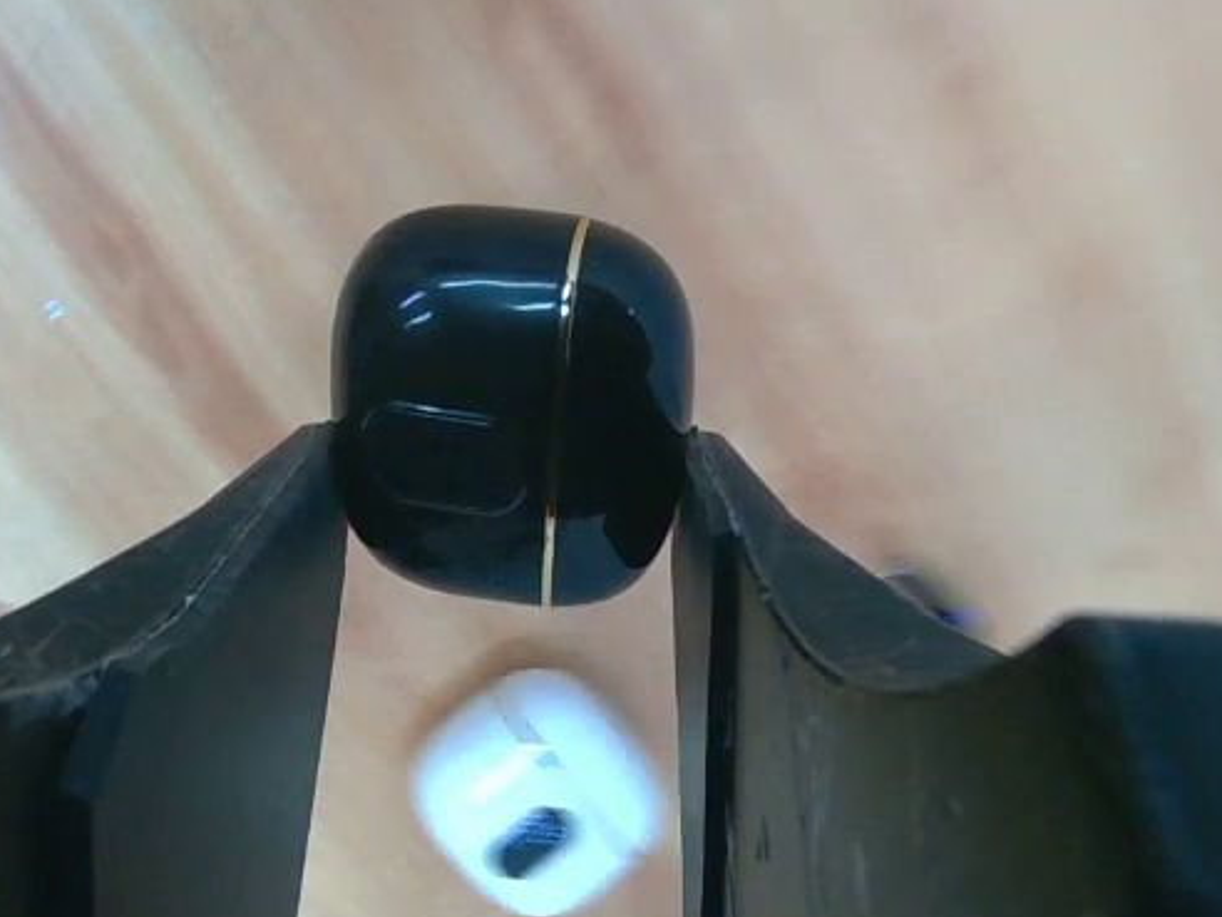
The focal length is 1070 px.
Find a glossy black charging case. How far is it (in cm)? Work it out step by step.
Position in the image: (510, 403)
Edge pixels: (500, 601), (521, 209)
Size in pixels = √((521 − 500)² + (601 − 209)²) = 393 px
True size ≈ 4.9 cm
Distance from the camera = focal length × true size / size in pixels = 1070 × 4.9 / 393 = 13.3 cm
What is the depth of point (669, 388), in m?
0.12
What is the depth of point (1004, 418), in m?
0.27
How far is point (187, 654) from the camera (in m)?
0.08
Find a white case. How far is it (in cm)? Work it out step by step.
Position in the image: (540, 826)
Edge pixels: (462, 708), (616, 878)
Size in pixels = √((616 − 462)² + (878 − 708)²) = 229 px
True size ≈ 5.1 cm
Distance from the camera = focal length × true size / size in pixels = 1070 × 5.1 / 229 = 23.8 cm
